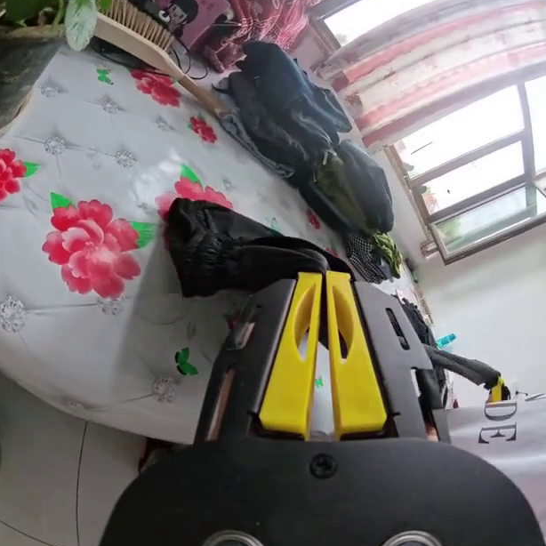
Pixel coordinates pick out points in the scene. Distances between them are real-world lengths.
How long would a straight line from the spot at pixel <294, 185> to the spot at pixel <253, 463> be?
Looks like 82.2 cm.
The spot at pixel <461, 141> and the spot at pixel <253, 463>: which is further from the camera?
The spot at pixel <461, 141> is the more distant one.
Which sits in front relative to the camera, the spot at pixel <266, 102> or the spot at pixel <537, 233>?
The spot at pixel <266, 102>.
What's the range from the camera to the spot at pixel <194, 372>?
29.6 cm, roughly.
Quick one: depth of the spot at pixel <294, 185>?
About 79.6 cm.
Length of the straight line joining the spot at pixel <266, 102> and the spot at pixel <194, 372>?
Around 60.1 cm, point to point.
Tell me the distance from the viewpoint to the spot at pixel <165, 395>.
The depth is 25.6 cm.
